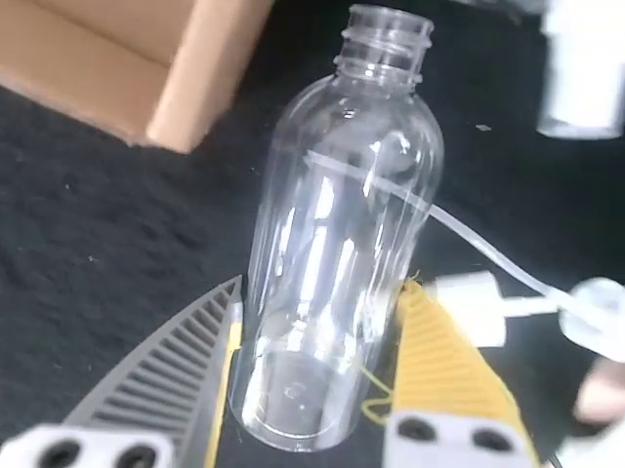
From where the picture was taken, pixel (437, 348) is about 10.4cm away.
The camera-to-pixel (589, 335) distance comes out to 14.9cm.
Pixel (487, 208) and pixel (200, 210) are 9.4cm apart.
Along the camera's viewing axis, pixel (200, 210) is 15.2cm out.
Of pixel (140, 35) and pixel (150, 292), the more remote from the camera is pixel (150, 292).
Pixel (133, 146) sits 14.6cm from the camera.
